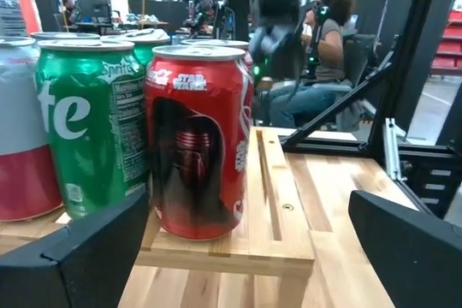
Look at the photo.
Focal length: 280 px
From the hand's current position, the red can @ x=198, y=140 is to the left.
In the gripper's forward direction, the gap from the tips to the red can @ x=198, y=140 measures 4.7 centimeters.
